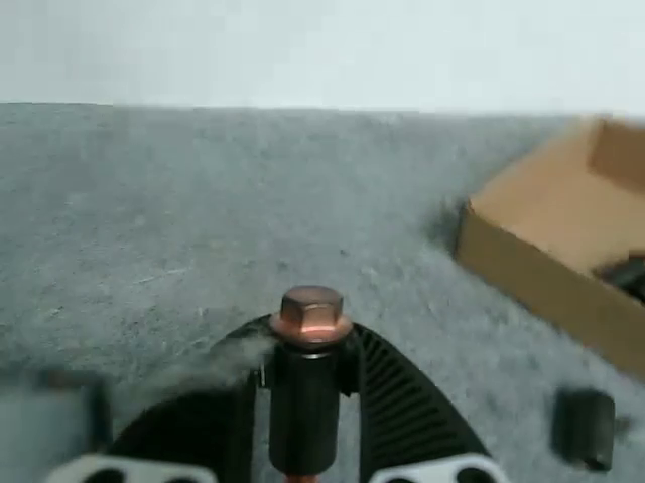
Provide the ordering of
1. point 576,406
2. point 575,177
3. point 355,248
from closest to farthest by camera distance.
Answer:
point 576,406
point 355,248
point 575,177

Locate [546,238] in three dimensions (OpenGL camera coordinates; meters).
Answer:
(0.146, 0.002, -0.314)

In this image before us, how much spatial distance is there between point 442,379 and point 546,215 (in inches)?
6.27

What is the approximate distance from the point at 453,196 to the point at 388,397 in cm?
28.7

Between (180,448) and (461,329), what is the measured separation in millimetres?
214

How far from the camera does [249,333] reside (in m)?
0.112

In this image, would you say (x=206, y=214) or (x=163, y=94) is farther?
(x=163, y=94)

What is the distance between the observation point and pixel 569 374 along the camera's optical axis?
0.240m

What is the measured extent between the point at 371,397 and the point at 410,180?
30.3cm

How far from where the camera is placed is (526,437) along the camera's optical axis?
220mm

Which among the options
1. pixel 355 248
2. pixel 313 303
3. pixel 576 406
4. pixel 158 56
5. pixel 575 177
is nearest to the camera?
pixel 313 303

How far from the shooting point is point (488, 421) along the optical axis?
0.744ft

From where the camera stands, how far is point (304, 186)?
0.388 m

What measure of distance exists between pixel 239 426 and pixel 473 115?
16.55 inches

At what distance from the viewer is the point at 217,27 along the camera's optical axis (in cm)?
42.6

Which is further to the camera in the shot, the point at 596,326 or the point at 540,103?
the point at 540,103

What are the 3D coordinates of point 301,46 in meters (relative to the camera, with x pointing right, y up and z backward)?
(-0.030, 0.182, -0.425)

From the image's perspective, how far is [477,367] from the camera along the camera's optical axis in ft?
0.816

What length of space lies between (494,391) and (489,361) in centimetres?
1.8

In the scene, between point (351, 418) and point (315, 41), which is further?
point (315, 41)

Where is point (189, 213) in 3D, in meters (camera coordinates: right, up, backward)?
(-0.119, 0.023, -0.375)

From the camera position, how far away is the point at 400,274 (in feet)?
0.993

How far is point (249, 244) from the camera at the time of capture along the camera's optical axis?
34.1 centimetres
